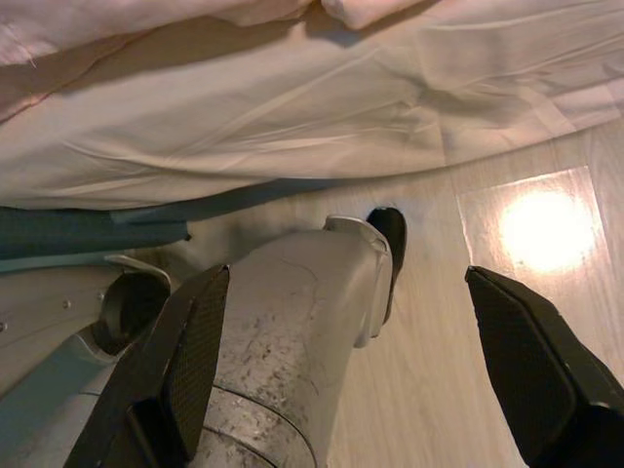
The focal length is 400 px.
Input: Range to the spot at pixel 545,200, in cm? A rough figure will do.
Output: ~58 cm.
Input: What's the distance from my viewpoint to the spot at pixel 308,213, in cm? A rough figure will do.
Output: ~67 cm.
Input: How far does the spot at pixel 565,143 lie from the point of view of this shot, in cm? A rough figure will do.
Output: ~57 cm.
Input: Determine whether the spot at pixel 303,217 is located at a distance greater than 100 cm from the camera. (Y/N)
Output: N.
